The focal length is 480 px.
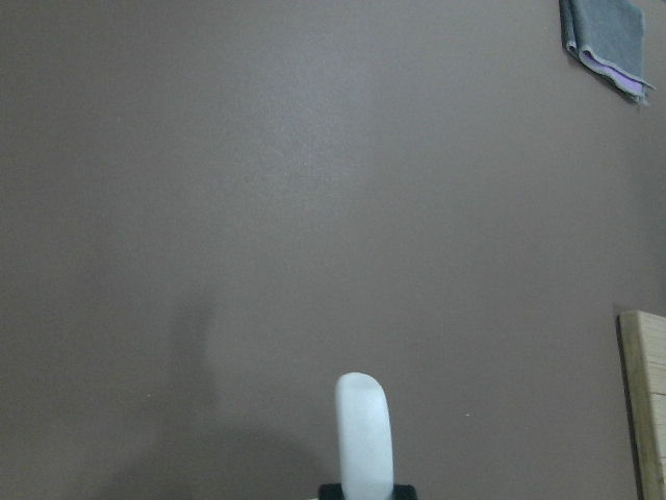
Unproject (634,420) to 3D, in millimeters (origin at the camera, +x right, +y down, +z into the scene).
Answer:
(226, 126, 362)

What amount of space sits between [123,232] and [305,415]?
124 mm

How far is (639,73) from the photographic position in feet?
1.720

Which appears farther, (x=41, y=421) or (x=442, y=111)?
(x=442, y=111)

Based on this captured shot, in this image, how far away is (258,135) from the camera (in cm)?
27.4

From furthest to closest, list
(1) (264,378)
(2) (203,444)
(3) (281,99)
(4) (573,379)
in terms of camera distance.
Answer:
1. (4) (573,379)
2. (3) (281,99)
3. (1) (264,378)
4. (2) (203,444)

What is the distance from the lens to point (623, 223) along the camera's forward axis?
0.437 meters

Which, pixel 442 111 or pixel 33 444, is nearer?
pixel 33 444

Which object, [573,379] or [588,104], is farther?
[588,104]

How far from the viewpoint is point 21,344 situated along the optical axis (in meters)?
0.193

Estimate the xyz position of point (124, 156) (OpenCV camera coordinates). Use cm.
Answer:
(-10.1, -4.6, 23.4)

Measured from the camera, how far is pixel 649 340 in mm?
388

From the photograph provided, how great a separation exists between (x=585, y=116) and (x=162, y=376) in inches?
17.12

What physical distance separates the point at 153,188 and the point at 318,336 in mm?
113

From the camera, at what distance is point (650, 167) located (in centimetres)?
49.0

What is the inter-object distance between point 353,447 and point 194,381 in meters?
0.102

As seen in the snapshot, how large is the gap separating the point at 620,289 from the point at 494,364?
17.0 cm

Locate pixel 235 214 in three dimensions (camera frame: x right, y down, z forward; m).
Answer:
(-0.051, -0.020, 0.254)

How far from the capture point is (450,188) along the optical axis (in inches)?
13.32

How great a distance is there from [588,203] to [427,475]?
0.280 m

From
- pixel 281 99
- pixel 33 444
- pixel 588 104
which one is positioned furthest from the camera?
pixel 588 104

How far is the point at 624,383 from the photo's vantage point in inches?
14.65

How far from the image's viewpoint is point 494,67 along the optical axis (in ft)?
1.328
